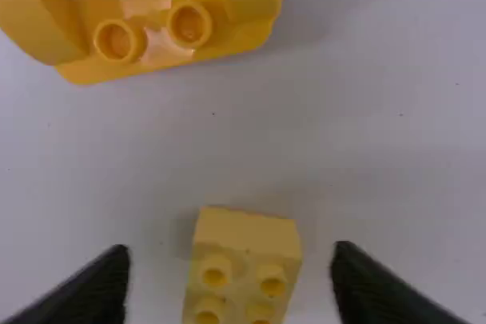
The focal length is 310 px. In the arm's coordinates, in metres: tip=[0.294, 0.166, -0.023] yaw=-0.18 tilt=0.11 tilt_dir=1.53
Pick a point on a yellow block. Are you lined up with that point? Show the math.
Yellow block: at (244, 231)
Spot straight below the gripper: (233, 261)
Error right in the image ~ 0.003 m
Error up in the image ~ 0.009 m
Image right, in the arm's axes = (cos(yaw), sin(yaw)) = (cos(-0.18), sin(-0.18)) = (0.984, -0.179)
Image up, in the arm's axes = (-sin(yaw), cos(yaw)) = (0.179, 0.984)
Move = error right * image right + error up * image up = 0.003 * (0.984, -0.179) + 0.009 * (0.179, 0.984) = (0.005, 0.008) m
Goal = tip + move = (0.294, 0.166) + (0.005, 0.008) = (0.299, 0.174) m
Distance to move = sqrt(0.005**2 + 0.008**2) = 0.009 m
Lined up (within 0.02 m)? 0.009 < 0.02, so yes
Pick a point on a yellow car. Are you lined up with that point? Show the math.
Yellow car: at (162, 51)
Spot straight below the gripper: (233, 261)
Error right in the image ~ -0.015 m
Error up in the image ~ 0.061 m
Image right, in the arm's axes = (cos(yaw), sin(yaw)) = (cos(-0.18), sin(-0.18)) = (0.984, -0.179)
Image up, in the arm's axes = (-sin(yaw), cos(yaw)) = (0.179, 0.984)
Move = error right * image right + error up * image up = -0.015 * (0.984, -0.179) + 0.061 * (0.179, 0.984) = (-0.004, 0.063) m
Goal = tip + move = (0.294, 0.166) + (-0.004, 0.063) = (0.290, 0.229) m
Distance to move = sqrt((-0.004)**2 + 0.063**2) = 0.063 m
Lined up (within 0.02 m)? 0.063 >= 0.02, so no
